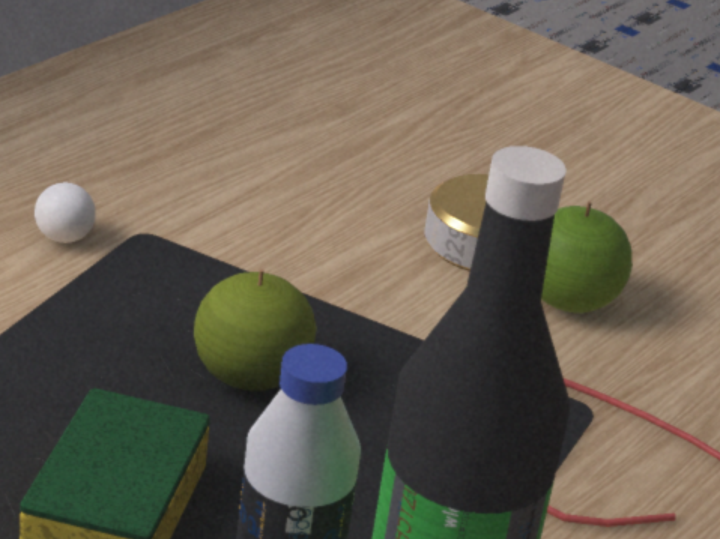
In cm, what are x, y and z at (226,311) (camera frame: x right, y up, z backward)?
(-7.7, -2.4, -102.1)

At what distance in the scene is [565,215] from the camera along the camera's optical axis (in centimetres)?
114.9

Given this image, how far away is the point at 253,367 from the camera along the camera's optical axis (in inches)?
40.16

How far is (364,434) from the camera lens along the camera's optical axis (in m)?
1.033

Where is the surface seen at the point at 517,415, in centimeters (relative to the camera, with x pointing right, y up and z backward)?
(6.6, -6.1, -73.3)

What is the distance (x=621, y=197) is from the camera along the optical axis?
4.309 ft

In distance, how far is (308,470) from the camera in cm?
81.9

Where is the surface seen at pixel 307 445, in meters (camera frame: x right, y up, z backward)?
(-0.024, -0.082, -0.817)

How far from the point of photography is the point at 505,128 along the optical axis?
1385 mm

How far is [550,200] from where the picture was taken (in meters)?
0.699

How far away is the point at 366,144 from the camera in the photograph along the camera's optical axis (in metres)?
1.334

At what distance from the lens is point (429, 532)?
0.764 metres
